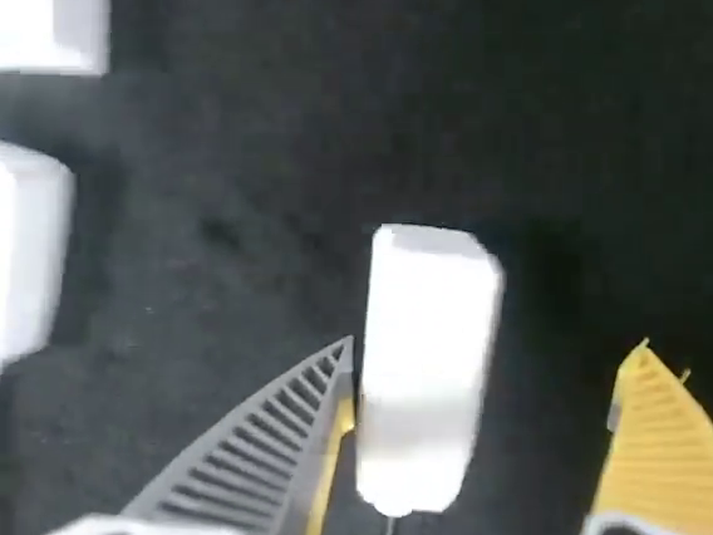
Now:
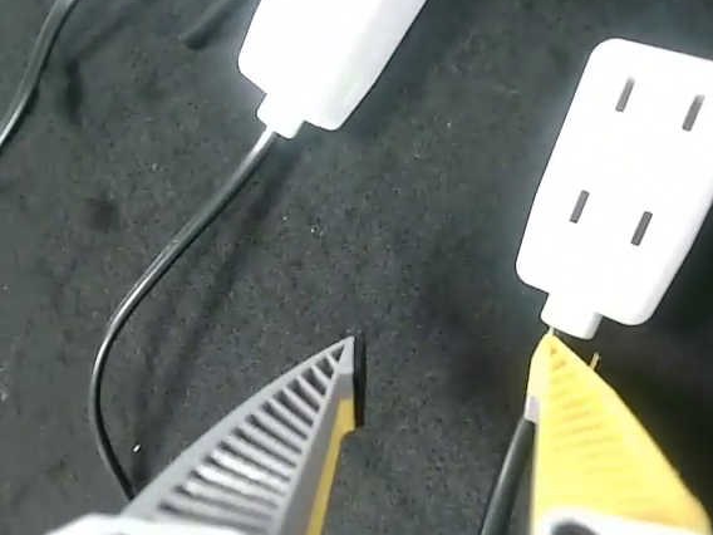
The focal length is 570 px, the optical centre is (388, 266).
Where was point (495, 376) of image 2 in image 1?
hidden
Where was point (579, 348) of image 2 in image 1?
hidden
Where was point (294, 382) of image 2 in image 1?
on the gripper
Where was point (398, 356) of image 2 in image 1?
hidden
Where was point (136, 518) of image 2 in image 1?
on the gripper
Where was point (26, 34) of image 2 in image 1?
out of view
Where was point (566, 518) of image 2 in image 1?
on the gripper
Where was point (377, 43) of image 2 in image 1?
[20, 255]
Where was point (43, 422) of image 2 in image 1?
out of view
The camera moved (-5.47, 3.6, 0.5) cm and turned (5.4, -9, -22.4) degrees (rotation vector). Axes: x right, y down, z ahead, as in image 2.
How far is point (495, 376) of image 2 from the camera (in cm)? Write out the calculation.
Match in image 1: hidden, so can't triangulate
Depth ≈ 13.7 cm
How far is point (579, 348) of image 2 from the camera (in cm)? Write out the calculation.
Match in image 1: hidden, so can't triangulate
Depth ≈ 13.0 cm
